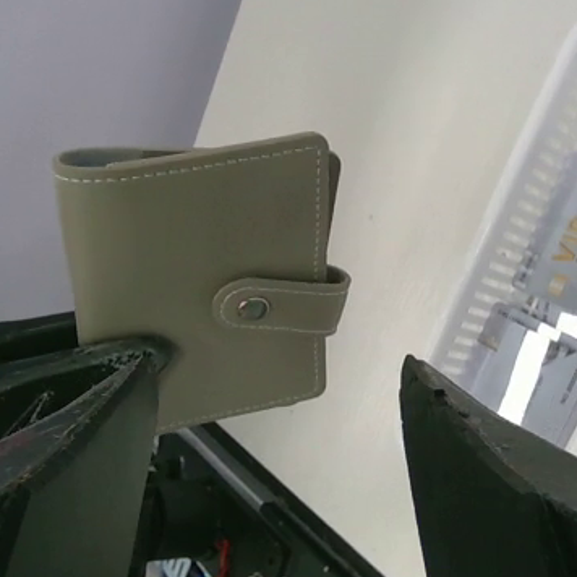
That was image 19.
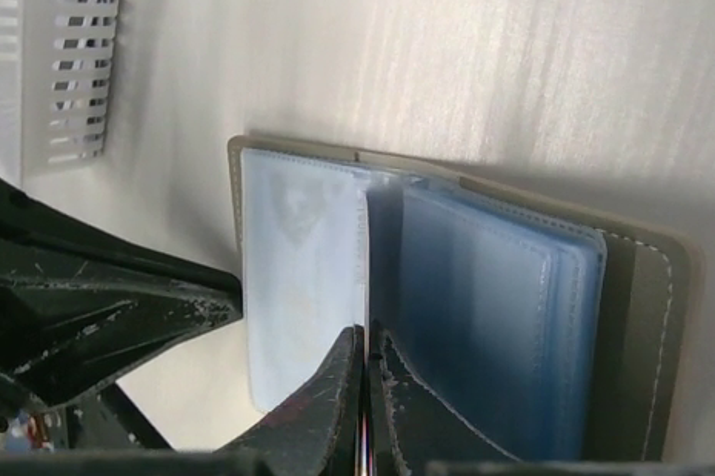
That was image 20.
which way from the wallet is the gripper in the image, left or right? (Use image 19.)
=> Right.
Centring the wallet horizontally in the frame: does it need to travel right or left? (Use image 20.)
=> Left.
